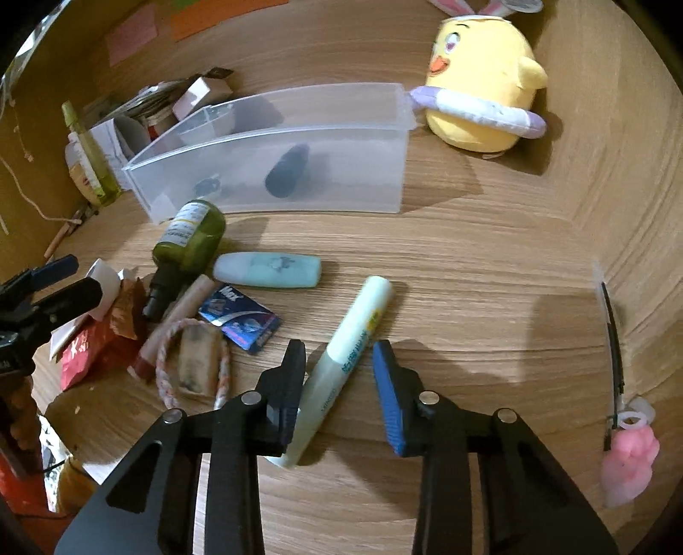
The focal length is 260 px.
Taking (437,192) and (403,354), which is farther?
(437,192)

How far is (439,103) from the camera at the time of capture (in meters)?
0.187

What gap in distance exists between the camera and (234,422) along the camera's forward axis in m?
0.064

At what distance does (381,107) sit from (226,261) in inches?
9.46

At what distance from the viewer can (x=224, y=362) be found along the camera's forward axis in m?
0.128

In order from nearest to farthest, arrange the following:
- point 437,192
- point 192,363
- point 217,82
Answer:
point 192,363 → point 437,192 → point 217,82

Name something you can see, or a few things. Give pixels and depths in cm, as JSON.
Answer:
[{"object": "table", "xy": [491, 256], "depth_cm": 16.0}]

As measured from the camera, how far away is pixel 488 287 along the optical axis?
14.6cm

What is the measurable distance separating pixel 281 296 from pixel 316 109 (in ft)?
0.779

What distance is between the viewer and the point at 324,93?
24.4 centimetres

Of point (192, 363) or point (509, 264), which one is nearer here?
point (192, 363)

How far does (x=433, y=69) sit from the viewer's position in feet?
0.667

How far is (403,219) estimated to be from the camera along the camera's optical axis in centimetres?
19.0

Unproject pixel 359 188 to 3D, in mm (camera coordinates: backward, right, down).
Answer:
(-181, 16, -68)

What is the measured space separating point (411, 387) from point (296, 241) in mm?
136

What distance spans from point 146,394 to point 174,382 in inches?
1.14

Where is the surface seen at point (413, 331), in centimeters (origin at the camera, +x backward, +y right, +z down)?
(-13.6, 4.1, 2.6)

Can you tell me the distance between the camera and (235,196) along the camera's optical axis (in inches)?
7.93
